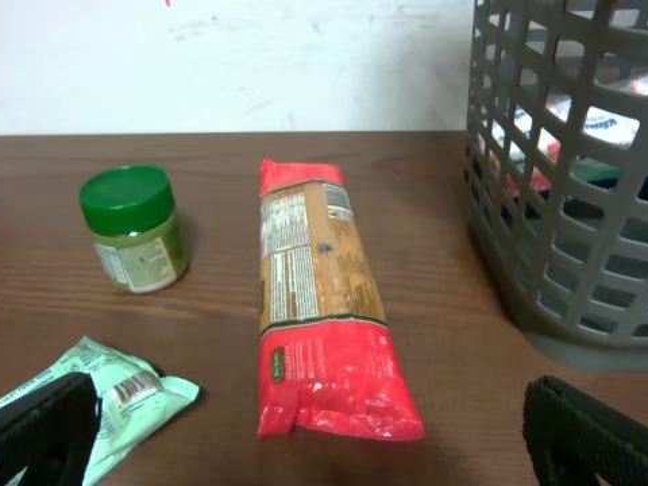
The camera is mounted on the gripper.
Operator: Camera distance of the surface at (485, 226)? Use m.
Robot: approximately 0.357 meters
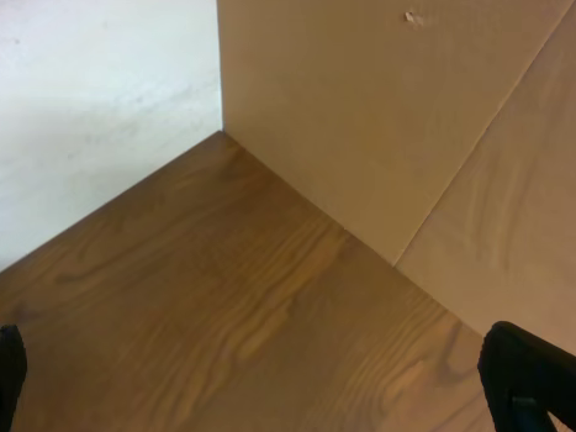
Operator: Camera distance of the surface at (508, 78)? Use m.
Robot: approximately 0.359 meters
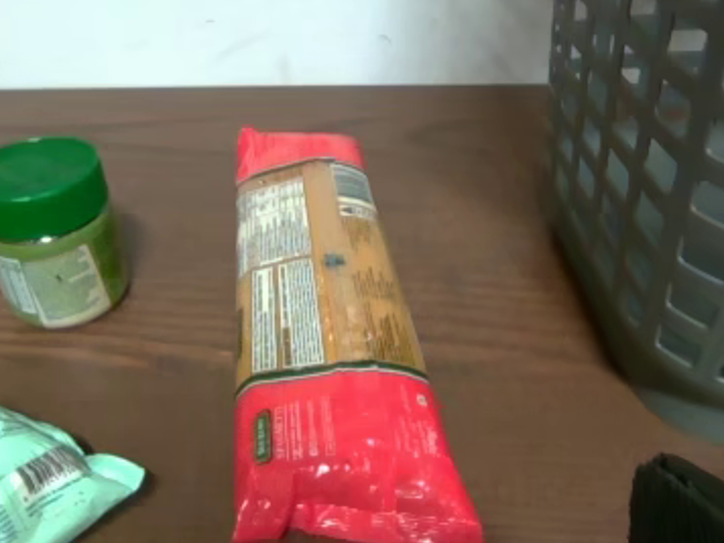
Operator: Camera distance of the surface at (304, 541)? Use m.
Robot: approximately 0.256 meters
